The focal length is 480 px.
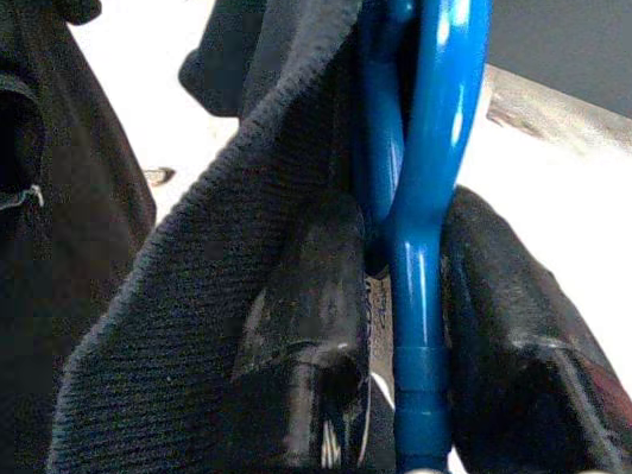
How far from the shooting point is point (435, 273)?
0.237 ft

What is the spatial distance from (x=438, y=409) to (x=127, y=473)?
4.6cm

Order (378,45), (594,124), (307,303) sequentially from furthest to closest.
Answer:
1. (594,124)
2. (378,45)
3. (307,303)

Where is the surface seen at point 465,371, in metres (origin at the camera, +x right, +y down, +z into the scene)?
(0.019, 0.017, 0.063)

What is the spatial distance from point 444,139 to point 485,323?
2.6 cm

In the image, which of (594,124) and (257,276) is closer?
(257,276)

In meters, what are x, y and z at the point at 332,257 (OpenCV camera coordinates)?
(0.002, 0.003, 0.068)

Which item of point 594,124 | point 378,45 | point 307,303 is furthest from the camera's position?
point 594,124

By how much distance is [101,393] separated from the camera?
0.223 ft

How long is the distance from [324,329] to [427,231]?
2.5 cm

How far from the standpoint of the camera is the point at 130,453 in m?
0.07

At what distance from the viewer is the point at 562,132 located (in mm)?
1078

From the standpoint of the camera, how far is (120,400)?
0.07 metres

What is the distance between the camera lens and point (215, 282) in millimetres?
75

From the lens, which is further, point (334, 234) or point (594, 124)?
point (594, 124)

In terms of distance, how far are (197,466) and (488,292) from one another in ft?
0.17

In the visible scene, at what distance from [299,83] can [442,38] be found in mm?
21

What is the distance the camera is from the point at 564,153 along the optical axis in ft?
3.44

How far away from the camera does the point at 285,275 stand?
2.65 inches

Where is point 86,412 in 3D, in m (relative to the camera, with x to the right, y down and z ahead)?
(-0.032, 0.024, 0.067)

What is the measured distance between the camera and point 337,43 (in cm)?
6.8

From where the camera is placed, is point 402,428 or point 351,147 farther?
point 351,147
